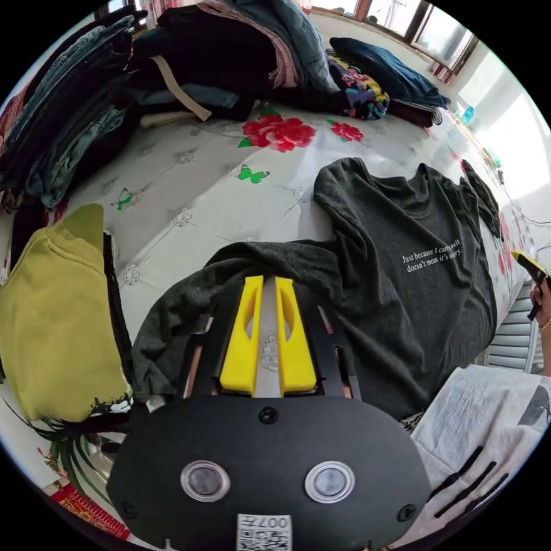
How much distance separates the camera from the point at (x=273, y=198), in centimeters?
Around 26.6 cm
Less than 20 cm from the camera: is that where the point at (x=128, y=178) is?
Nope
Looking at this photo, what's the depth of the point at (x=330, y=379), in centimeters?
Around 6.1 cm
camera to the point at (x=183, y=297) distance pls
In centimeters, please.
Around 20.7 cm
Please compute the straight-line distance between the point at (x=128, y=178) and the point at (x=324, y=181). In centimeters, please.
Around 39.5 cm
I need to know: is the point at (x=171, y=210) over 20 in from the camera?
Nope
